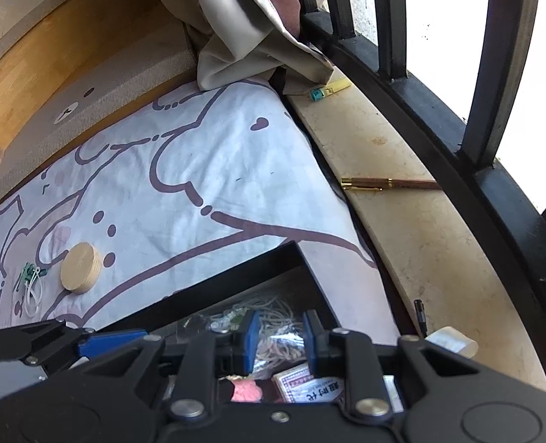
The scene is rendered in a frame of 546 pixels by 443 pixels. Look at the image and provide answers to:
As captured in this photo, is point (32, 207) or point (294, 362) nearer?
point (294, 362)

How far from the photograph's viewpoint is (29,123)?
569mm

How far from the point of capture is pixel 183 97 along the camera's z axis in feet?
1.605

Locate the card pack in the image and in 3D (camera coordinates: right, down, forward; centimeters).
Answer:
(309, 386), at (2.6, 11.9, 20.6)

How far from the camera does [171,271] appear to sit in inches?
12.46

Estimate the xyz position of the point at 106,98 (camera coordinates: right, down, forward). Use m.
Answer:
(-0.292, -0.218, 0.470)

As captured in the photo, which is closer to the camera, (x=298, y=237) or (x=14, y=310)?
(x=298, y=237)

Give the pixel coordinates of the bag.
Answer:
[276, 327]

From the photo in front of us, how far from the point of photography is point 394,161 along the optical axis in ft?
1.259

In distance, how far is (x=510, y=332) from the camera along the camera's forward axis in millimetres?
242

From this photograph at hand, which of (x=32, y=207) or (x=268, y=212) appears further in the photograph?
(x=32, y=207)

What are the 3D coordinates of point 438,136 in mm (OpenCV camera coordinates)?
(151, -80, 255)

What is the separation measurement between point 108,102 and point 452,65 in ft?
1.704

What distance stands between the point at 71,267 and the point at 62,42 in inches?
25.20

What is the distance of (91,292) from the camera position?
1.084 feet

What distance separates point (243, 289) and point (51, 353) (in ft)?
0.535

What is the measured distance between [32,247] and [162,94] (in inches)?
13.74

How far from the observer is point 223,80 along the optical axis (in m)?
0.473

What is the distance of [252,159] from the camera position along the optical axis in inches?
14.72
